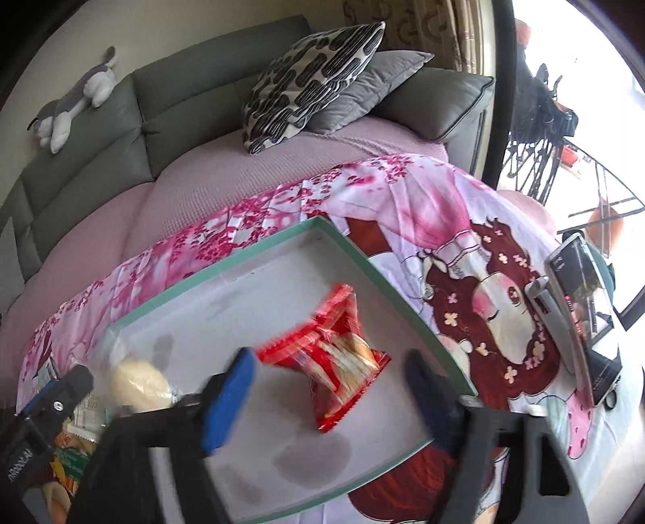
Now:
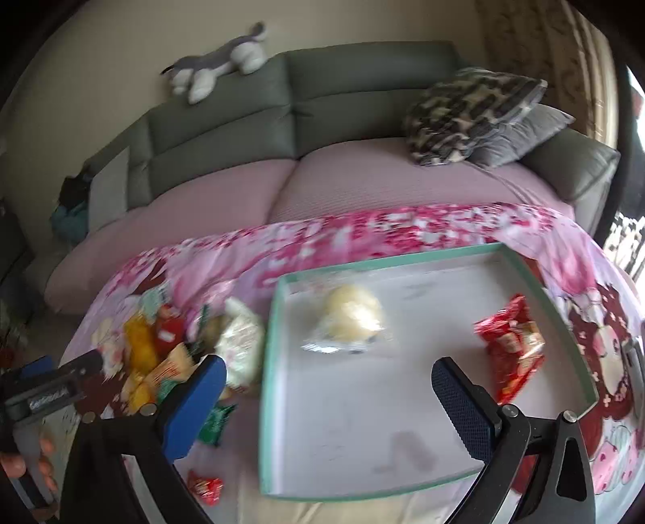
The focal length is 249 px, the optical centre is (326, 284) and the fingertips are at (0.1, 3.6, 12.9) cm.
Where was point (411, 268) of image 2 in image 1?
[216, 281]
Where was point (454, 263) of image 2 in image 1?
[264, 258]
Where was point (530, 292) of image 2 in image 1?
[359, 269]
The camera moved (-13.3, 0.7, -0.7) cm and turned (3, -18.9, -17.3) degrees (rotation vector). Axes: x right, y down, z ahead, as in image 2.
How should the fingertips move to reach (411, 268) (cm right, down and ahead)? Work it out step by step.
In image 1: (216, 281)
Lens distortion: too large to triangulate
Depth: about 28.2 cm
Right of the camera: about 10.1 cm
Down from the camera: about -1.9 cm
From the fingertips = (right, down, depth) - fingertips = (10.1, -1.9, 28.2) - (0.1, 3.6, 12.9) = (10.0, -5.5, 15.3) cm
Between the fingers? no
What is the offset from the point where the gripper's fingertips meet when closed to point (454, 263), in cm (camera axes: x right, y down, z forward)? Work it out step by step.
In image 1: (264, 258)
Lens distortion: too large to triangulate
Depth: about 27.7 cm
Right of the camera: about 15.7 cm
Down from the camera: about -2.5 cm
From the fingertips = (right, down, depth) - fingertips = (15.7, -2.5, 27.7) - (0.1, 3.6, 12.9) = (15.6, -6.1, 14.8) cm
Between the fingers? no
